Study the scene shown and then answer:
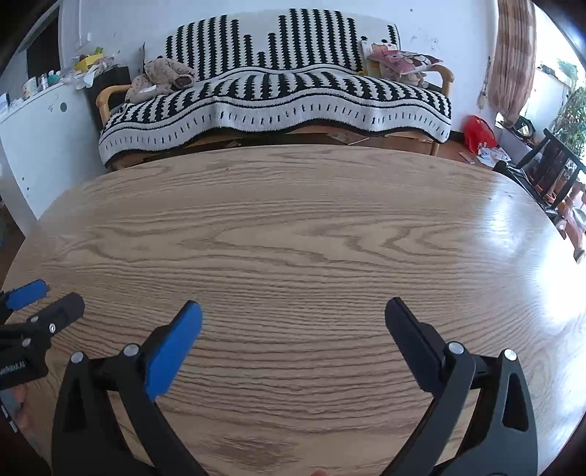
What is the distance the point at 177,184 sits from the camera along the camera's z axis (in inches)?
10.85

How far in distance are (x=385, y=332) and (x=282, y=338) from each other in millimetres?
74

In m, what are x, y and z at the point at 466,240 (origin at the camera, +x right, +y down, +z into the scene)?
(0.192, 0.001, 0.198)

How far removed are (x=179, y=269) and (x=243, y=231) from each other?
0.071 meters

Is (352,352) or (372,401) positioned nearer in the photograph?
(372,401)

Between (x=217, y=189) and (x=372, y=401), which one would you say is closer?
(x=372, y=401)

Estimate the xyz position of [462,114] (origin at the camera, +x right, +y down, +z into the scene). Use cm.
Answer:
(156.4, -116.6, 140.1)

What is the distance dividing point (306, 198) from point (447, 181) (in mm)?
225

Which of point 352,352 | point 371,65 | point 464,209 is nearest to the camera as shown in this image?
point 352,352

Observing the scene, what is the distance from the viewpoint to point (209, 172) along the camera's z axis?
0.952 feet

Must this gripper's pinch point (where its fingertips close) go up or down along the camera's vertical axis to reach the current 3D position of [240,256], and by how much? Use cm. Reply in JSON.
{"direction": "up", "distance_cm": 2.2}

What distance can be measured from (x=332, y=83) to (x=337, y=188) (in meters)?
0.710

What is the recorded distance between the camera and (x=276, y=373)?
12.6 centimetres

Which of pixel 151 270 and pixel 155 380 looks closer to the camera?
pixel 155 380

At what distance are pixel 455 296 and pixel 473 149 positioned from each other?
2.228m

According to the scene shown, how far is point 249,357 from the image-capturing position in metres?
0.133

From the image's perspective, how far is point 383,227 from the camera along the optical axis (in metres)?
0.211

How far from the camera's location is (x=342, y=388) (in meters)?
0.118

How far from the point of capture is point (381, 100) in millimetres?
715

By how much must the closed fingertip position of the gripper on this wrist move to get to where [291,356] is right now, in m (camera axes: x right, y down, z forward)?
(-0.003, 0.040, 0.005)

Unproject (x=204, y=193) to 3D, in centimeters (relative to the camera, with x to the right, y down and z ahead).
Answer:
(-10.9, -5.7, 25.6)

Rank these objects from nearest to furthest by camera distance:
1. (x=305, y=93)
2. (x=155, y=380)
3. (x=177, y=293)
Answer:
1. (x=155, y=380)
2. (x=177, y=293)
3. (x=305, y=93)

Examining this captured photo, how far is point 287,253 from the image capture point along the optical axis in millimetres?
192

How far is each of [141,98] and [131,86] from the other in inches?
8.54

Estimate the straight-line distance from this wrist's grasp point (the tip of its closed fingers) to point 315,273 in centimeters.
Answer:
5.3

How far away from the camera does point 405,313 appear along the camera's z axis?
87mm

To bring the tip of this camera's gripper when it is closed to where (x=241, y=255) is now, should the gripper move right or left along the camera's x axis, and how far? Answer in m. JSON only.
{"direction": "left", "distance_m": 0.047}
